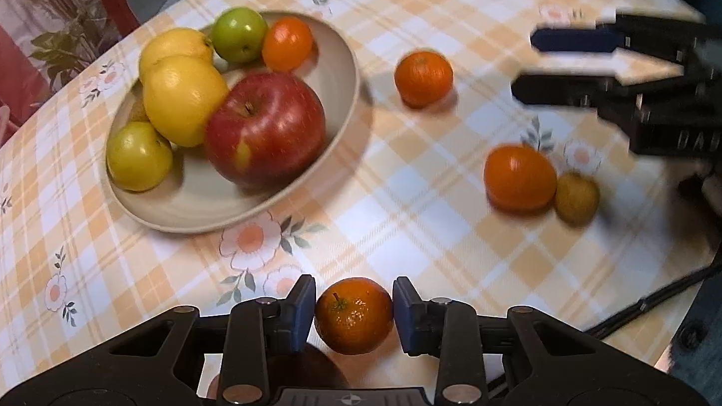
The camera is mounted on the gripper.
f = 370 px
1. Suppose two copies of the green apple located at 239,30 slid sideways at the same speed in opposite directions. Which way, left or right, is the one that exits the photo first going? Format: JSON
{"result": "left"}
2. After a vertical flip of this frame, where would the green apple located at 239,30 appear: right or left? Format: JSON
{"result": "left"}
